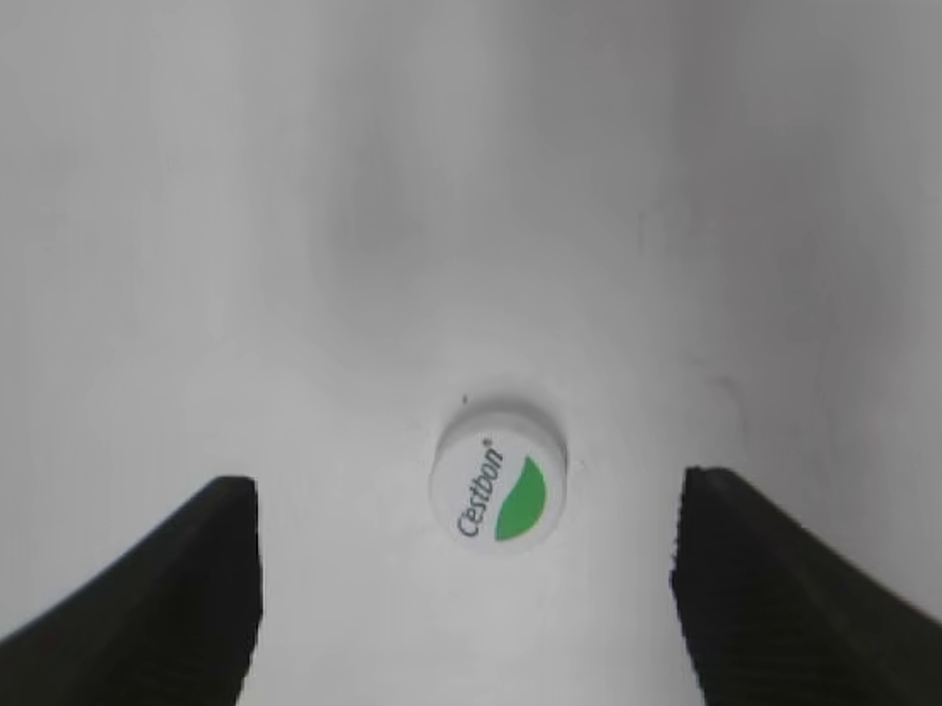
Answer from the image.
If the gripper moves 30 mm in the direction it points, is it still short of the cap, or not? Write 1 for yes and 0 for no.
1
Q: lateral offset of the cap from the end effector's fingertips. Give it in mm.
right 8
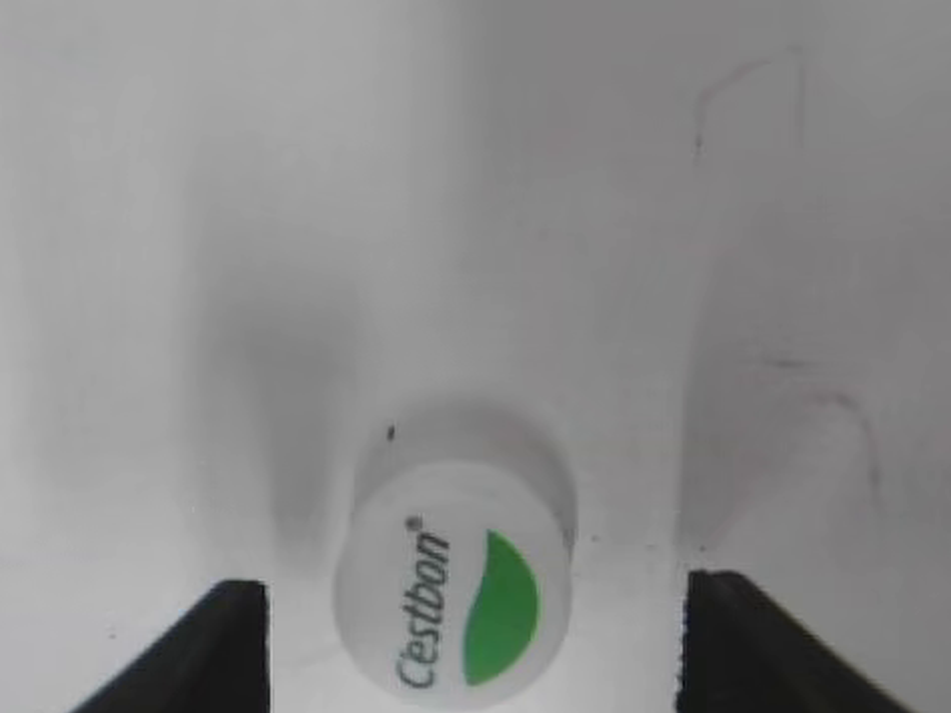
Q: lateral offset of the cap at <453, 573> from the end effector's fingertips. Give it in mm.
left 3
